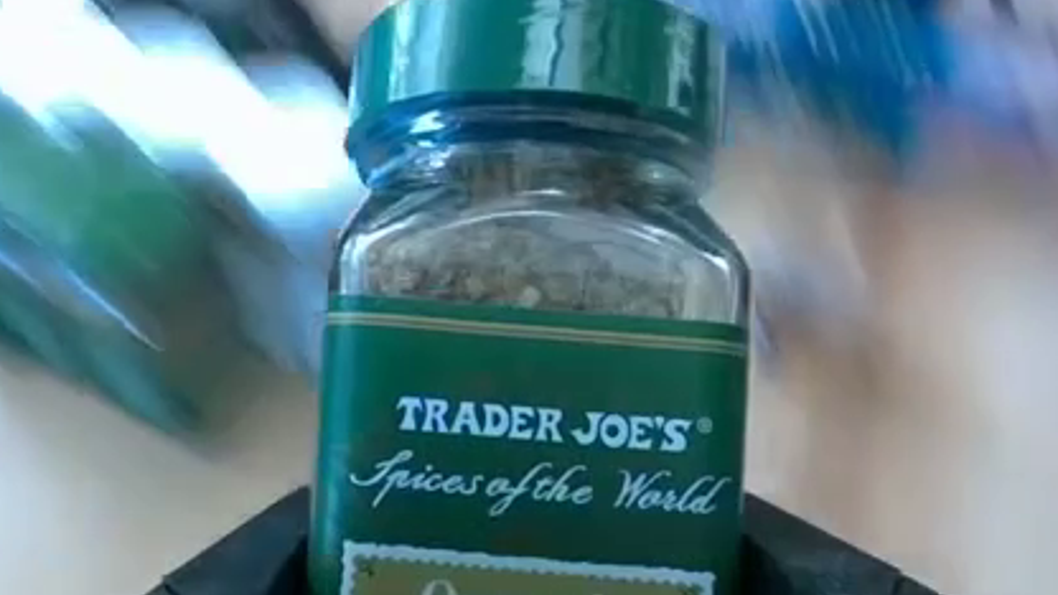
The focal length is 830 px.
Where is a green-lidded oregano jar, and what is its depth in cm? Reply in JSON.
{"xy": [525, 387], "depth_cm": 7.7}
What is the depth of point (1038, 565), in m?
0.320
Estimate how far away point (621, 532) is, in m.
0.075
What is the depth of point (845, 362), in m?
0.375
